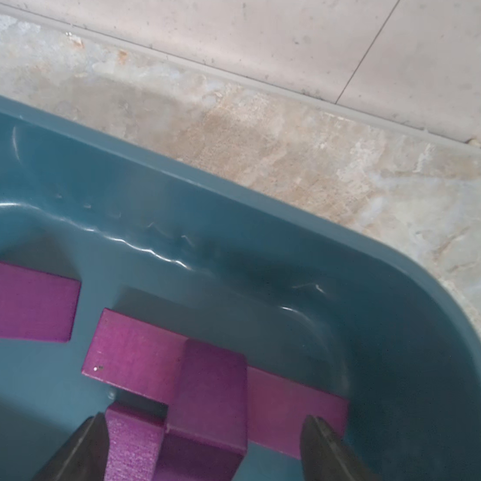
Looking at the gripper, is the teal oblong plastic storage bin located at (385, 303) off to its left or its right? To grasp the teal oblong plastic storage bin located at (385, 303), the jaws have to slide right.
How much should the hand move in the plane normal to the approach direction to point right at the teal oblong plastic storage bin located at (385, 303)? To line the gripper up with the teal oblong plastic storage bin located at (385, 303) in its own frame, it should move 6.8 cm right and 2.4 cm up.
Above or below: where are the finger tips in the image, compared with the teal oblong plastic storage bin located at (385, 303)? In the image, the finger tips are below the teal oblong plastic storage bin located at (385, 303).
